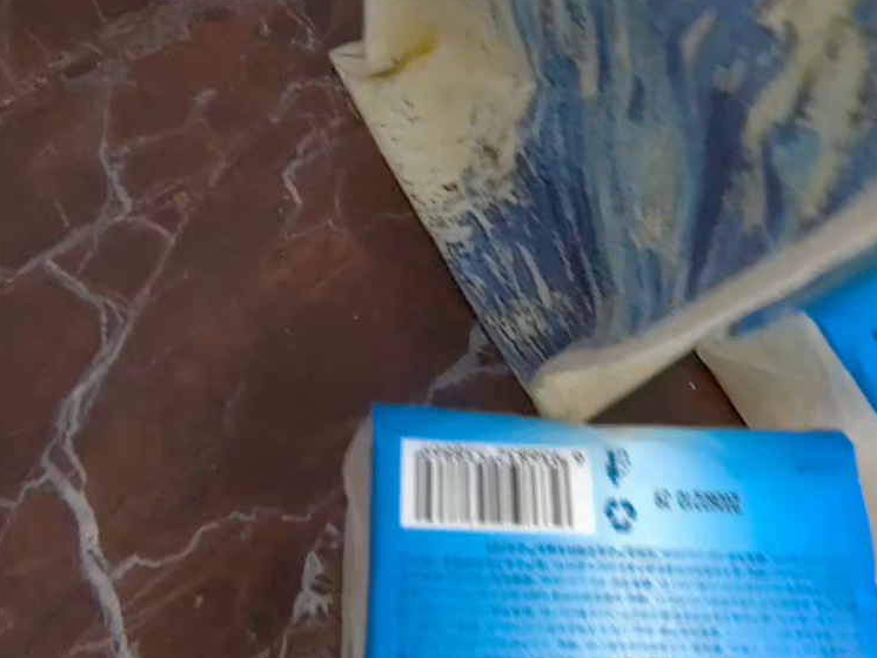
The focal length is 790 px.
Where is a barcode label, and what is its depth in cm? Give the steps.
Location: (467, 485)
Endpoints: (402, 483), (592, 490)
Size in pixels = sqrt((592 - 402)^2 + (490 - 483)^2) = 190 px
Actual size: about 4.6 cm
Depth = focal length * actual size / size in pixels = 790 * 4.6 / 190 = 19.1 cm
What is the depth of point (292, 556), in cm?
24.7
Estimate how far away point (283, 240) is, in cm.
27.7
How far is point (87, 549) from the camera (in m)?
0.239
